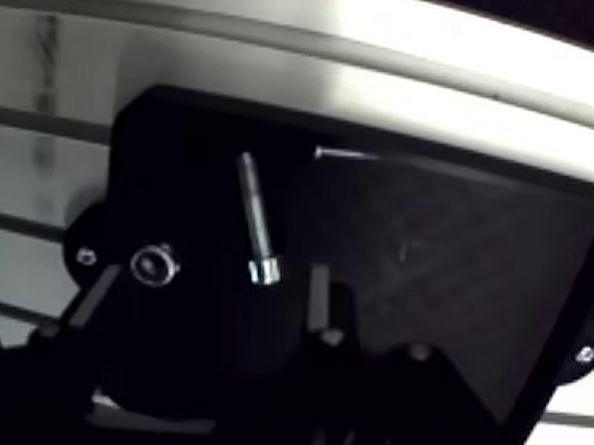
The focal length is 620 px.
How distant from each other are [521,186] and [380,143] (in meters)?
0.055

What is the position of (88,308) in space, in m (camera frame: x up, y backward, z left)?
(-0.021, -0.144, 0.051)

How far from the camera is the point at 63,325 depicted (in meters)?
0.138

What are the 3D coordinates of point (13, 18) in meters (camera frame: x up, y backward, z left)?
(0.079, -0.212, 0.111)

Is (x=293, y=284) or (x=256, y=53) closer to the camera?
(x=256, y=53)

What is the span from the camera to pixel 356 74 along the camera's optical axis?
214mm

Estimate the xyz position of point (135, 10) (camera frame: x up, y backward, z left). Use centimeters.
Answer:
(7.8, -21.2, 6.0)

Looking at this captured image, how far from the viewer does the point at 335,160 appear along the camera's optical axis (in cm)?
22.5

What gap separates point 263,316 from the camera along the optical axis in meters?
0.256

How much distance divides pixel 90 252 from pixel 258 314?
0.246 feet

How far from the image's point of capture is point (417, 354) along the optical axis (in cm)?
12.2

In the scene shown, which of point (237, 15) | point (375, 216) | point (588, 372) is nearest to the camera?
point (237, 15)

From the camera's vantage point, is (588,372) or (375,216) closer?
(375,216)

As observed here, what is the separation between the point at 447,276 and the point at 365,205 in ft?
0.151

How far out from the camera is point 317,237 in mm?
238

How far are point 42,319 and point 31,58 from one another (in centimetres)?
12.7

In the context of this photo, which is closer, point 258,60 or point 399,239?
point 258,60

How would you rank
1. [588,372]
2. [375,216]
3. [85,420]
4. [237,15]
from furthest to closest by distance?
[588,372] > [375,216] > [237,15] > [85,420]

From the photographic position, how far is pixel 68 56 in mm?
218

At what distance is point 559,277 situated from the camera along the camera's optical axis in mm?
240

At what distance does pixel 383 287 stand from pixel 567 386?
11.4 cm

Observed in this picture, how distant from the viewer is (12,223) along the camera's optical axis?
0.843ft

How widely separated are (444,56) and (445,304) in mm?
102
